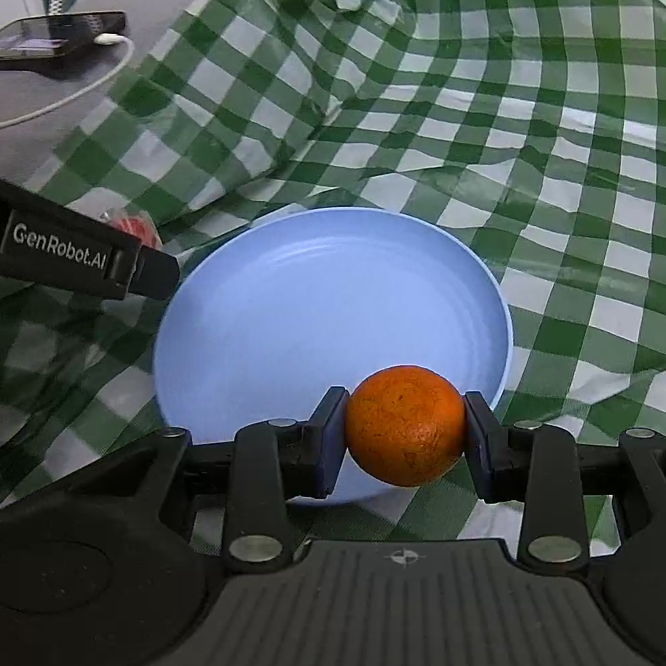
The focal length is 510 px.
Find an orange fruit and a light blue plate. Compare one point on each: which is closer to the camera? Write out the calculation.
Orange fruit: pixel (404, 417), depth: about 12.5 cm
Light blue plate: pixel (314, 301), depth: about 31.4 cm
Comparison: 12.5 < 31.4
Answer: orange fruit
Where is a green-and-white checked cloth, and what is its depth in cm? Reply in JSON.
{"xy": [537, 43], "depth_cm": 48.0}
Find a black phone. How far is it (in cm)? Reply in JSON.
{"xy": [46, 43], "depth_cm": 27.4}
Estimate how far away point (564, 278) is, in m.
0.33
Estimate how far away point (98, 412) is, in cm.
25.4
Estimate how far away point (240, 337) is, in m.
0.29
